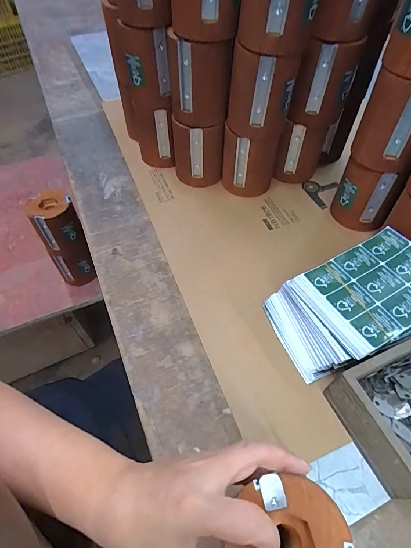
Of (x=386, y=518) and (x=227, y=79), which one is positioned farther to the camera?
(x=227, y=79)

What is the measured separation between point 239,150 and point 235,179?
0.049 m

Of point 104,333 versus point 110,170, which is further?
point 104,333

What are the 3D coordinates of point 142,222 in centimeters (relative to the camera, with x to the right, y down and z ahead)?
(-9.8, -8.0, 50.8)

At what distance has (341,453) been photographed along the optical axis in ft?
1.014

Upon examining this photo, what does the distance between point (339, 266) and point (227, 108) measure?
260mm

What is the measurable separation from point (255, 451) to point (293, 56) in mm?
399

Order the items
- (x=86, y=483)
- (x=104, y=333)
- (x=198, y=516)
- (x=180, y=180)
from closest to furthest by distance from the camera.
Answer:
(x=198, y=516) → (x=86, y=483) → (x=180, y=180) → (x=104, y=333)

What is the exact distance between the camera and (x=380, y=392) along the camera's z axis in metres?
0.314

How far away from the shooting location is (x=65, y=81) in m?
0.791

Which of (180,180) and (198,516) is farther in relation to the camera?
(180,180)

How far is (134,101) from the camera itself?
52.3 cm

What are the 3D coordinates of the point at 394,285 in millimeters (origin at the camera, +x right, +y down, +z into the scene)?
(204, 13, 354)

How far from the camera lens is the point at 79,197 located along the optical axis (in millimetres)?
544

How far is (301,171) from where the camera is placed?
20.84 inches

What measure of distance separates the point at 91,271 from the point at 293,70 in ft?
1.692

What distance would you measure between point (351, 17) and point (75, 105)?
0.586 meters

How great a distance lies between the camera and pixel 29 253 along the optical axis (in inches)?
31.07

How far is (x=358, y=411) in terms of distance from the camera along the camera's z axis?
28.4cm

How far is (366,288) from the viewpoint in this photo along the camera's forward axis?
0.351 meters

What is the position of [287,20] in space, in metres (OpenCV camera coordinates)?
(0.084, -0.260, 0.336)

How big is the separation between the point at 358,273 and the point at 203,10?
34.0 cm

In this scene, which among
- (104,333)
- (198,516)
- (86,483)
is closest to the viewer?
(198,516)
